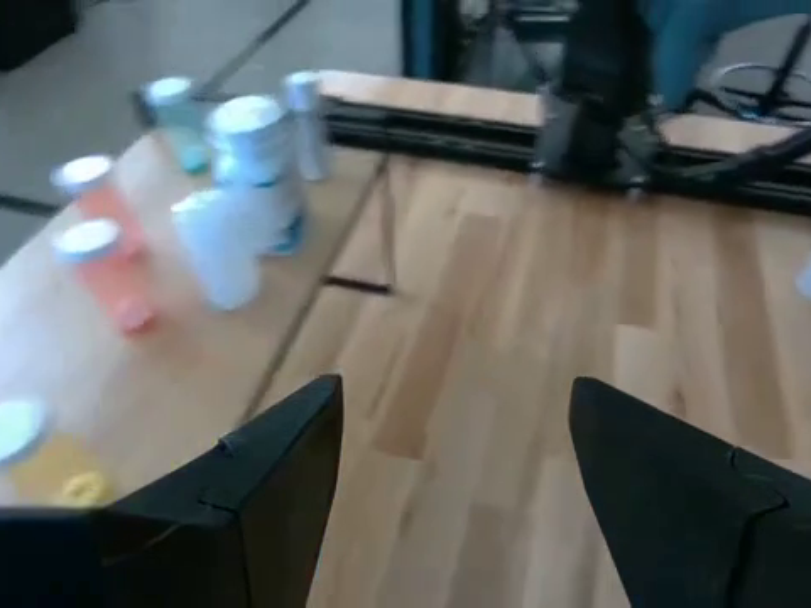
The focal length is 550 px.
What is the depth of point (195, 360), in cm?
28.5
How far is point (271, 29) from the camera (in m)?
2.95
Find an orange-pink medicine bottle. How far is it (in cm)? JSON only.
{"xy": [88, 244], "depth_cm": 25.9}
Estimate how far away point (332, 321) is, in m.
0.49
